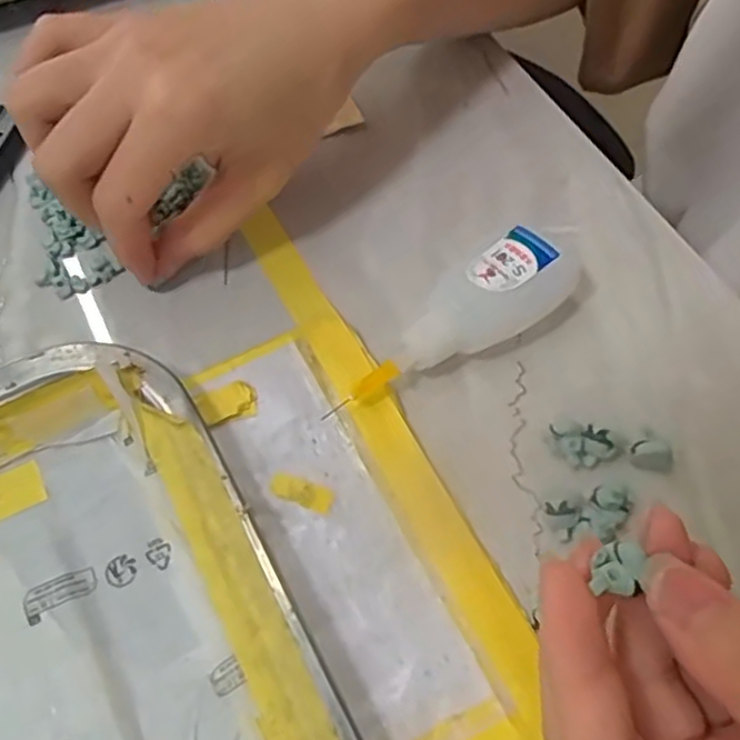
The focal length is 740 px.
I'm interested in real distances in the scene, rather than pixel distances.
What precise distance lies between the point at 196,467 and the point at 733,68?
0.885ft

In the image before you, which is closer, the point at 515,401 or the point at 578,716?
the point at 578,716

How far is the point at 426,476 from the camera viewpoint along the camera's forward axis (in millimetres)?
243

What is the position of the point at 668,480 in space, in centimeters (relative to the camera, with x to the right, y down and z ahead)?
(9.5, 3.6, 24.9)

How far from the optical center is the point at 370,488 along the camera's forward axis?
0.237m

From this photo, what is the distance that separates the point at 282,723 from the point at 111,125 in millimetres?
181

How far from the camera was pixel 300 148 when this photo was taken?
251 mm

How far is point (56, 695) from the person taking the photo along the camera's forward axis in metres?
0.200

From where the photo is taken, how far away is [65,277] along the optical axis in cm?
27.2

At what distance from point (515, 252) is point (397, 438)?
7.7 cm

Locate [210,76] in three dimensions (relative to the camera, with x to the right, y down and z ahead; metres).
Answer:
(-0.048, -0.088, 0.218)

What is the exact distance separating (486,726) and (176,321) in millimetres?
168

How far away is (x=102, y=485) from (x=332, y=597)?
0.081 metres

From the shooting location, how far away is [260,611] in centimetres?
20.0

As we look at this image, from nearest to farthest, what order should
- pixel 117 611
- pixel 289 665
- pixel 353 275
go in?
pixel 289 665 < pixel 117 611 < pixel 353 275

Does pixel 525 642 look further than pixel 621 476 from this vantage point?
No

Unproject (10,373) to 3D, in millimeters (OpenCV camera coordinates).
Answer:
(-117, 1, 230)

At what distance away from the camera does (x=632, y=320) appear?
0.277 meters

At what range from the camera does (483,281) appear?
0.257 meters

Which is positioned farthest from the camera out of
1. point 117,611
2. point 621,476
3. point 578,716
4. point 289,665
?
point 621,476

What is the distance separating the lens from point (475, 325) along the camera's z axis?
9.95 inches

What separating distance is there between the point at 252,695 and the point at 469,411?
4.51 inches
